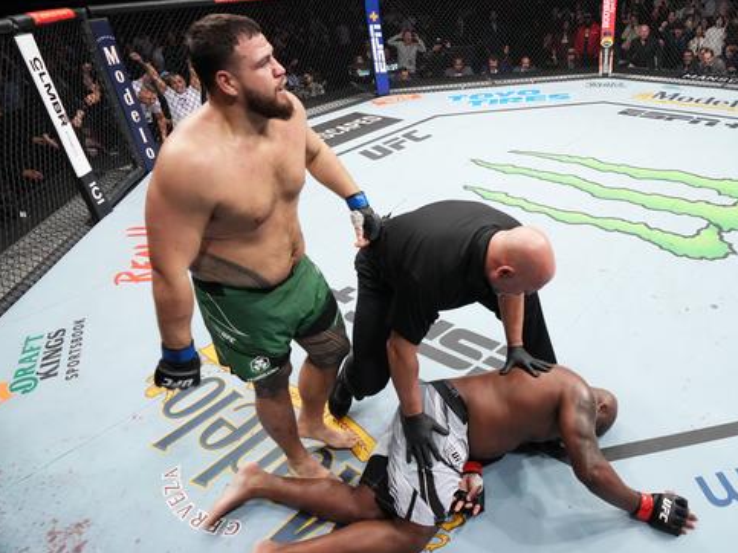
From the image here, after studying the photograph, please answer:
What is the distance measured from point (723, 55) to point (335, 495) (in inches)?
281

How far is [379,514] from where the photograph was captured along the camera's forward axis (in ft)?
5.75

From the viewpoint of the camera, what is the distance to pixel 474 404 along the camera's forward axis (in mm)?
1821

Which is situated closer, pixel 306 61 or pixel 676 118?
pixel 676 118

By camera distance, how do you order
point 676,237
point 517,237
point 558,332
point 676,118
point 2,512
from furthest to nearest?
point 676,118, point 676,237, point 558,332, point 2,512, point 517,237

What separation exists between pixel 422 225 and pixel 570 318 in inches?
52.2

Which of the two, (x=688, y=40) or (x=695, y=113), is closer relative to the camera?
(x=695, y=113)

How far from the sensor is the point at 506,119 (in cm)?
552

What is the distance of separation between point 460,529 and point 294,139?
129 centimetres

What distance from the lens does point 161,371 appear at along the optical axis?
1.61 m

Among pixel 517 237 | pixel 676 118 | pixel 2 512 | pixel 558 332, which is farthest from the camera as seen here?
pixel 676 118

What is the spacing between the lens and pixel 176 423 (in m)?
2.35

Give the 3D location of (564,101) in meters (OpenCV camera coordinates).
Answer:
(2.07, -1.85, 5.94)

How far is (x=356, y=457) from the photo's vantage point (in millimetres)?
2128

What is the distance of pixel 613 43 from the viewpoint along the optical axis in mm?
6662

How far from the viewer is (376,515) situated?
1756mm

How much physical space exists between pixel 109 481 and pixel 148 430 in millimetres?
252

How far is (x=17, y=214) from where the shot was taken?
457 centimetres

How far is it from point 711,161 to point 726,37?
3.45 m

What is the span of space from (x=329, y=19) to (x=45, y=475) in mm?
7020

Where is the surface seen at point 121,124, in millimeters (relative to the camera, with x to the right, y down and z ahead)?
(-1987, -1229, 4834)

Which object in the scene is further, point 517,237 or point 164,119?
point 164,119

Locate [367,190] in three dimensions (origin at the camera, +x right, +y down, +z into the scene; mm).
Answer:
(-5, -632, 4223)
